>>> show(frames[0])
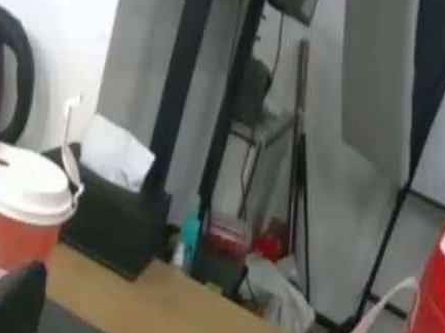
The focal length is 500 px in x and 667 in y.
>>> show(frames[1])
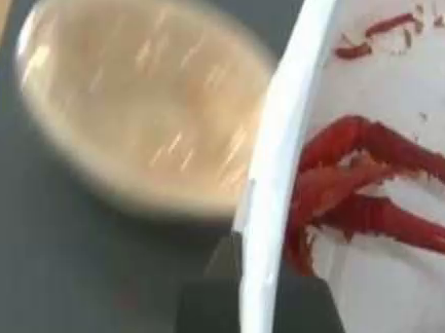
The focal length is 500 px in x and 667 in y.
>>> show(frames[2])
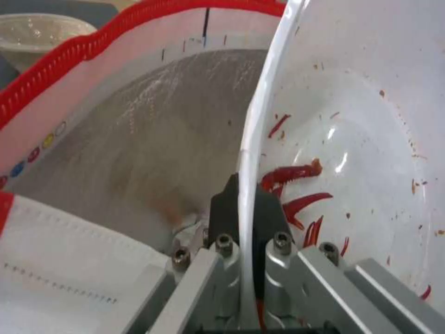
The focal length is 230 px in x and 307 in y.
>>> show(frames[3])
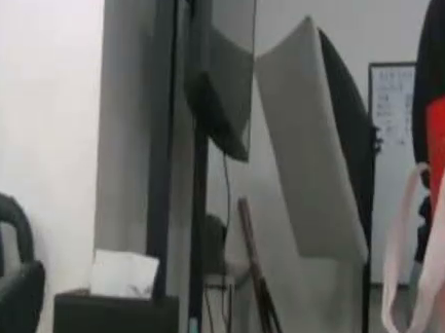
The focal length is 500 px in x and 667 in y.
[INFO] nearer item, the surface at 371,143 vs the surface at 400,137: surface at 371,143
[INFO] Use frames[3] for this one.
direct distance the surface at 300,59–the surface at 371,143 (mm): 450
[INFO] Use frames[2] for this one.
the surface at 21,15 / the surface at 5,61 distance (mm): 83
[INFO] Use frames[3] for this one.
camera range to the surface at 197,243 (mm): 1602
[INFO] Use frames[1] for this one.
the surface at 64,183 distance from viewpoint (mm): 376
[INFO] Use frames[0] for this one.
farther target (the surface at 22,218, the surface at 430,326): surface at 22,218
